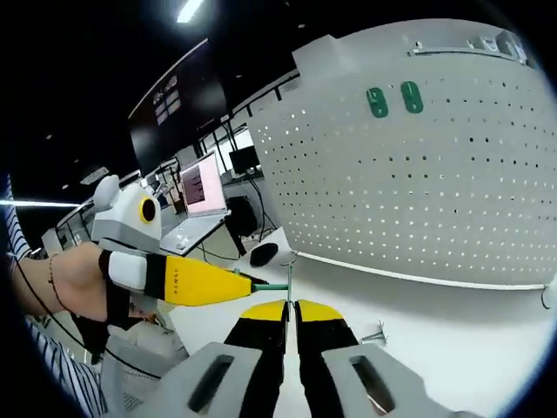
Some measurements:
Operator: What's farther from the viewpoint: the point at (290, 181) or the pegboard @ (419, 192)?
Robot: The point at (290, 181).
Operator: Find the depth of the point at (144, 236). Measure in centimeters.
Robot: 13.7 cm.
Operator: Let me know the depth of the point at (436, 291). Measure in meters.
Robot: 0.231 m.
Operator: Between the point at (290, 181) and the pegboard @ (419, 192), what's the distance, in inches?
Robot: 10.1 in.
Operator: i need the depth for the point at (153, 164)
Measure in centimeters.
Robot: 64.3 cm.
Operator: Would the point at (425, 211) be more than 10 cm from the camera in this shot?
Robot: Yep.
